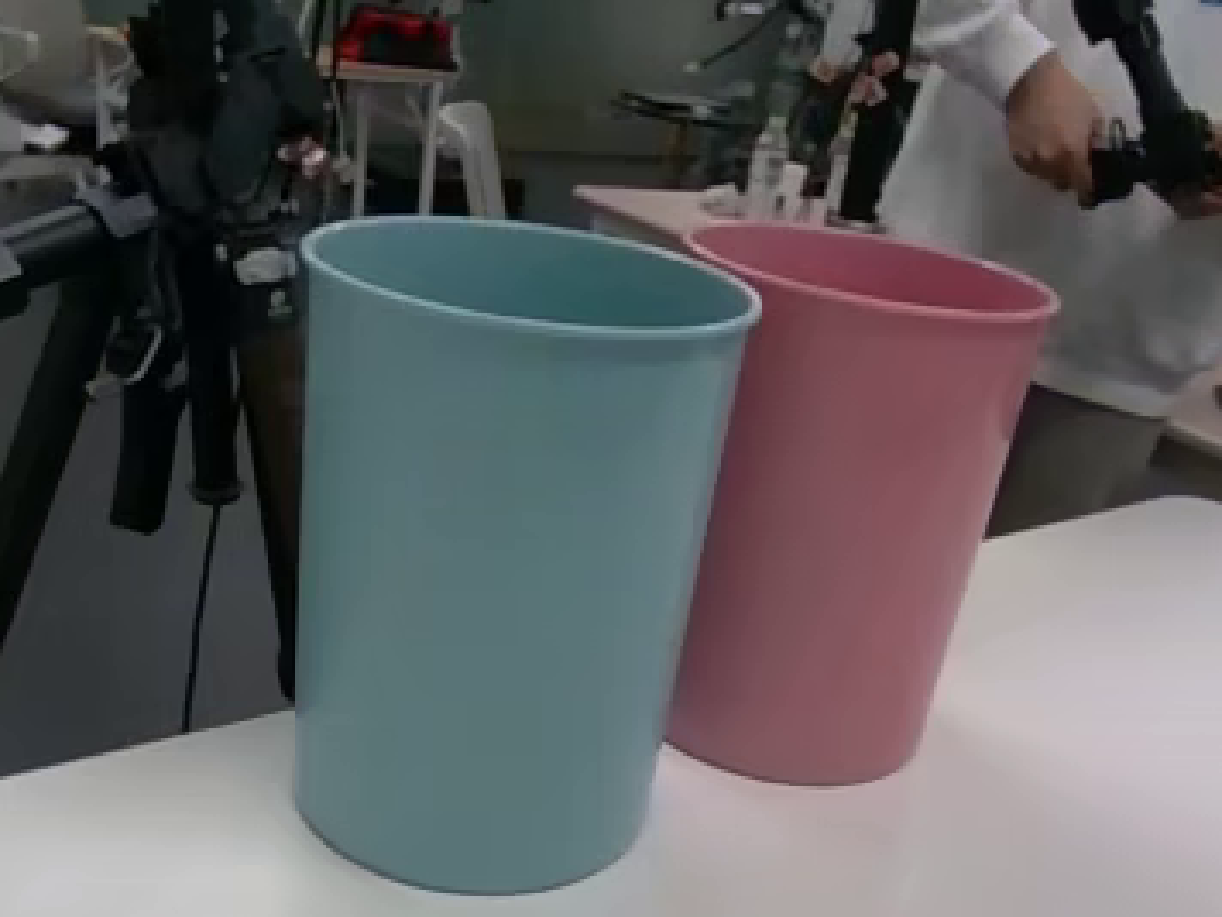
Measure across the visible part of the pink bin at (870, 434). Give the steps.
True size: about 24.2 cm
Opposite edges: (834, 785), (876, 238)
Size in the image = sqrt((876 - 834)^2 + (785 - 238)^2) = 549 px
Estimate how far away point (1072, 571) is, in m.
0.866
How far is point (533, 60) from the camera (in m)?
5.134
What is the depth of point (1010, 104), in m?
1.016
